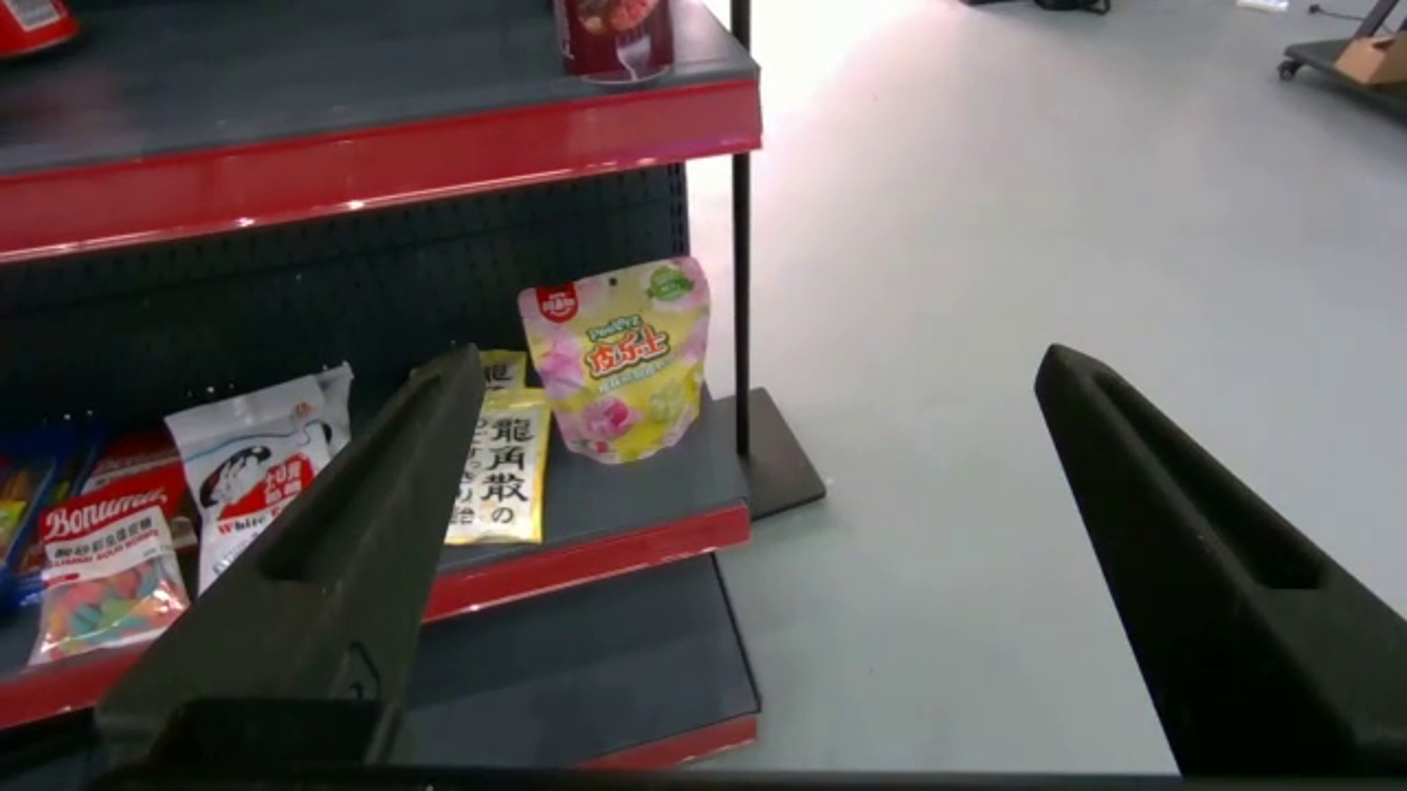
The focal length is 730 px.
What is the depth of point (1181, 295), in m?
1.74
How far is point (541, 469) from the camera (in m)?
0.73
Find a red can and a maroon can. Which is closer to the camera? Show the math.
Red can: at (40, 34), depth ≈ 46.5 cm
Maroon can: at (607, 62), depth ≈ 39.7 cm
Compare the depths: 39.7 < 46.5
Closer: maroon can
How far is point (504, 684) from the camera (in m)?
1.01
